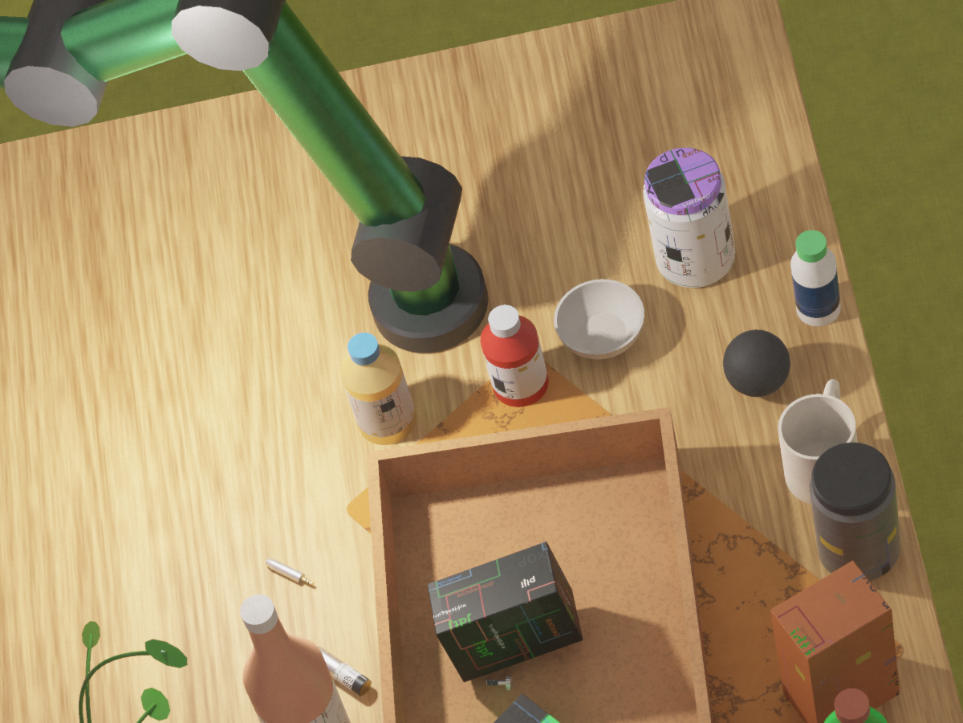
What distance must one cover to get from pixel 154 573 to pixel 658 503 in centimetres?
50.5

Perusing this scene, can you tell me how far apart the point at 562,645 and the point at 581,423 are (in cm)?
22.6

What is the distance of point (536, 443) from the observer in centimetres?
308.0

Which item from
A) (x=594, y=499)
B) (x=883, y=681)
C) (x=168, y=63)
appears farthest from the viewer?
(x=168, y=63)

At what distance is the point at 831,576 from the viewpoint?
2.834m

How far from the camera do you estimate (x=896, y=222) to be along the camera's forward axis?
4.053 metres

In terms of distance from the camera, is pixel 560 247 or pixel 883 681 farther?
pixel 560 247

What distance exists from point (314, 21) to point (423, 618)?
60.04 inches

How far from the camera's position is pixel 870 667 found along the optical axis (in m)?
2.868

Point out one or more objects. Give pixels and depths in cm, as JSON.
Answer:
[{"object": "box", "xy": [835, 643], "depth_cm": 279.8}]

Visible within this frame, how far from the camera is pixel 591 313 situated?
10.587 feet

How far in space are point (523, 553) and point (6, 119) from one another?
1649 millimetres

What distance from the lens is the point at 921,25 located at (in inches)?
166.28

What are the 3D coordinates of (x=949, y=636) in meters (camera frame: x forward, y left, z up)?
(3.713, -0.550, -0.323)

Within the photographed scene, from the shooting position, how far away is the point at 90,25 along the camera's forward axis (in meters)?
2.962

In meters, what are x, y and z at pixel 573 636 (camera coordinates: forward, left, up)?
(2.976, -0.086, -0.259)

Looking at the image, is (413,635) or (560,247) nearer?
(413,635)

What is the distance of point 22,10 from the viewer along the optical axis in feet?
14.728
